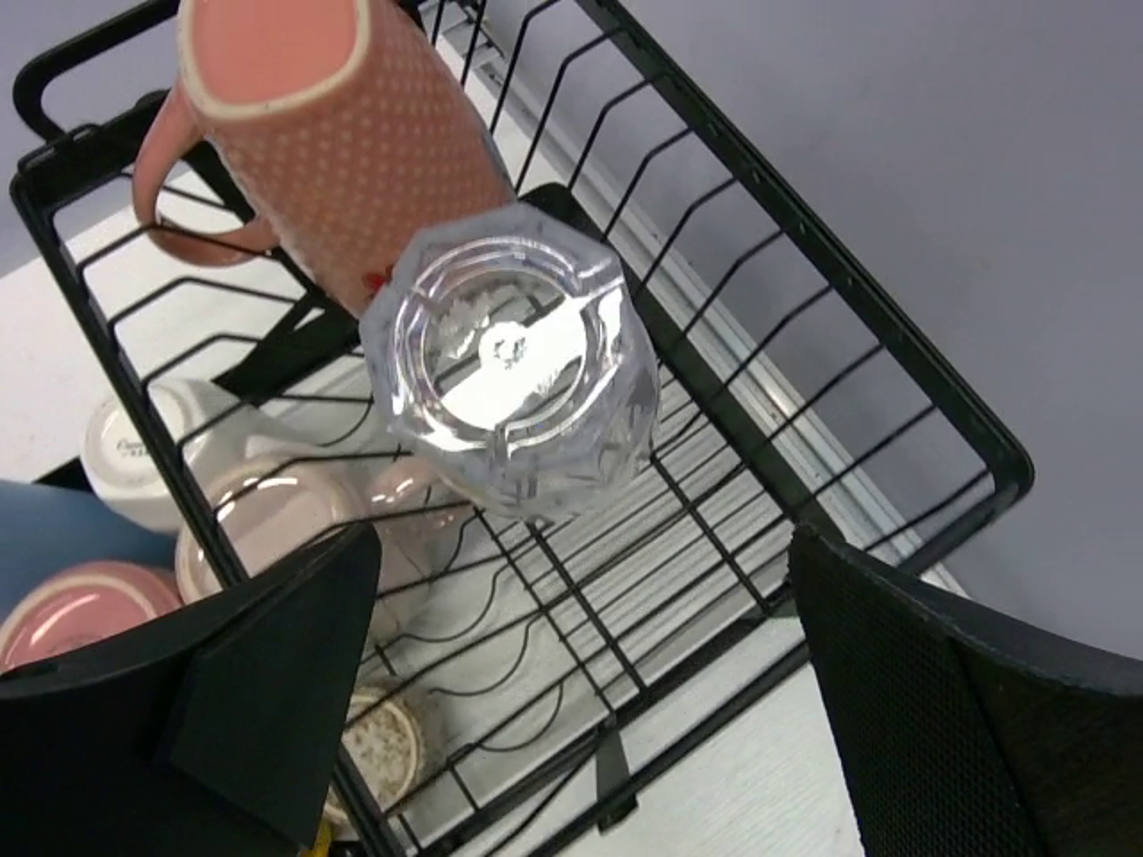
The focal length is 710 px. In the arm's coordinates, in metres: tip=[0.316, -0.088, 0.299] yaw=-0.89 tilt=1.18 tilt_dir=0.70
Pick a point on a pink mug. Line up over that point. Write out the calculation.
Pink mug: at (347, 133)
Going straight down, the gripper lands at: (602, 609)
Error right in the picture ≈ -0.059 m
Error up in the picture ≈ 0.098 m
Picture right, in the arm's axes = (cos(yaw), sin(yaw)) = (cos(-0.89), sin(-0.89)) = (0.629, -0.777)
Picture up, in the arm's axes = (-sin(yaw), cos(yaw)) = (0.777, 0.629)
Move = error right × picture right + error up × picture up = -0.059 × (0.629, -0.777) + 0.098 × (0.777, 0.629) = (0.039, 0.107) m
Target = tip + move = (0.316, -0.088) + (0.039, 0.107) = (0.355, 0.019) m
Distance to move = √(0.039² + 0.107²) = 0.114 m
Lined up to begin with (within 0.02 m)? 0.114 ≥ 0.02, so no
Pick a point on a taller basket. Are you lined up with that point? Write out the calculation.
Taller basket: at (558, 641)
Going straight down, the gripper lands at: (602, 609)
Error right in the picture ≈ -0.026 m
Error up in the picture ≈ -0.019 m
Picture right, in the arm's axes = (cos(yaw), sin(yaw)) = (cos(-0.89), sin(-0.89)) = (0.629, -0.777)
Picture up, in the arm's axes = (-sin(yaw), cos(yaw)) = (0.777, 0.629)
Move = error right × picture right + error up × picture up = -0.026 × (0.629, -0.777) + (-0.019) × (0.777, 0.629) = (-0.031, 0.008) m
Target = tip + move = (0.316, -0.088) + (-0.031, 0.008) = (0.285, -0.080) m
Distance to move = √((-0.031)² + 0.008²) = 0.032 m
Lined up (within 0.02 m)? 0.032 ≥ 0.02, so no
